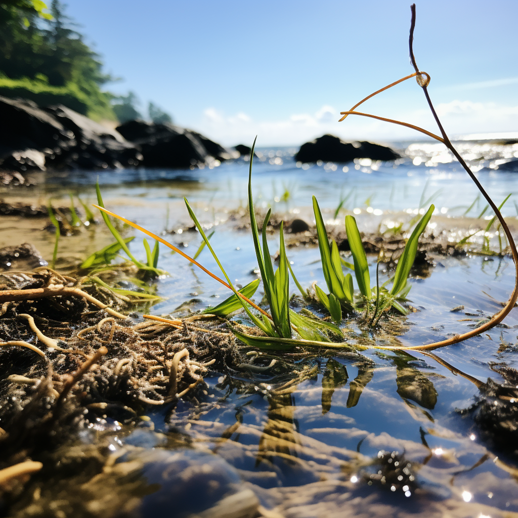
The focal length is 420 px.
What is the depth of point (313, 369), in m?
0.302
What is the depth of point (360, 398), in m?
0.274
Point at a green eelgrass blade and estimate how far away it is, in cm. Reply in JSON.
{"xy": [254, 227], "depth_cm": 29.6}
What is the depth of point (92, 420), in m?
0.249
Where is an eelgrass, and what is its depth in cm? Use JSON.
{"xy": [124, 246], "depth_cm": 42.5}
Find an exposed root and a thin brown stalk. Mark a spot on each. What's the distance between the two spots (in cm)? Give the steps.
Exposed root: pixel (40, 334), depth ≈ 29.6 cm
Thin brown stalk: pixel (180, 252), depth ≈ 31.5 cm
Difference across the image ≈ 11.0 cm
Depth difference = 31.5 − 29.6 = 1.9 cm
Distance = √(difference across the image² + depth difference²) = √(11.0² + 1.9²) = 11.2 cm
